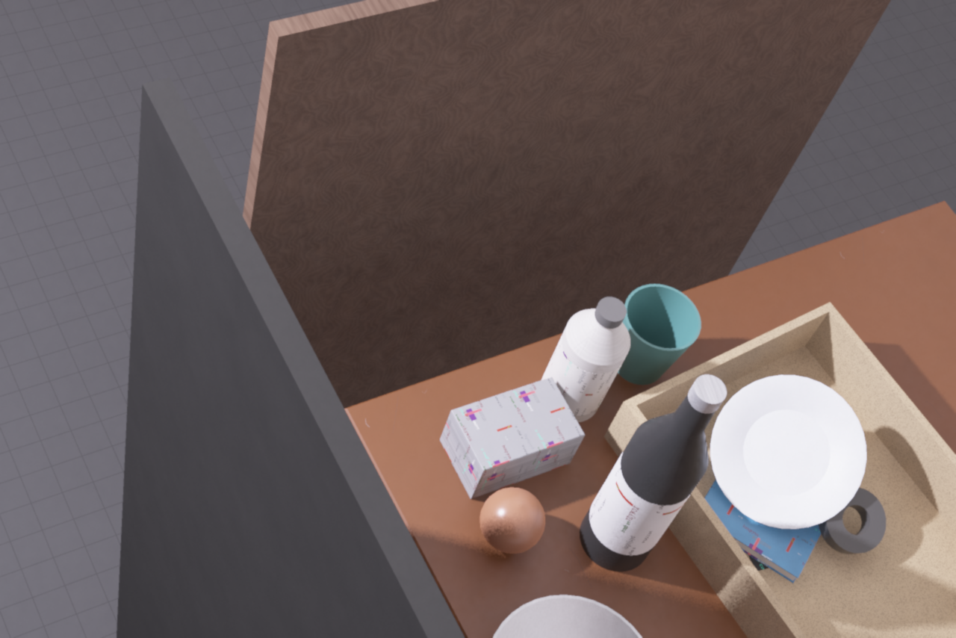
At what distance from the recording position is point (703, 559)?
158.3cm

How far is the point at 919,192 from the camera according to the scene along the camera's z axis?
2.862 metres

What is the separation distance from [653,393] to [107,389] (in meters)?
0.987

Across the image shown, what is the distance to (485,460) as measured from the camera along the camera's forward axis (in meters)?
1.541

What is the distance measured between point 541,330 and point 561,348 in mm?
692

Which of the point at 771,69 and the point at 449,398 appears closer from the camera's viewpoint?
the point at 449,398

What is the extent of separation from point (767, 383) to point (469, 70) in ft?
1.516

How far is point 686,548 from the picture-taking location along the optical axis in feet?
5.260

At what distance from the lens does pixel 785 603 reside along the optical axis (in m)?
1.592

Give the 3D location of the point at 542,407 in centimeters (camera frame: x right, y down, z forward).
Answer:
(6.7, 9.2, 159.1)

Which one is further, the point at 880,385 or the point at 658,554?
the point at 880,385

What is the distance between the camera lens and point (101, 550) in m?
2.135

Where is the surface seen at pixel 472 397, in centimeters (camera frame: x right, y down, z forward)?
(-0.6, 8.4, 165.6)

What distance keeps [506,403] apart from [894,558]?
17.96 inches

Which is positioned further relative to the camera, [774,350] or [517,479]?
[774,350]

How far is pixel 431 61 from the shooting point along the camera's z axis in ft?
5.229

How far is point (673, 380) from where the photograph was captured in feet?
5.351
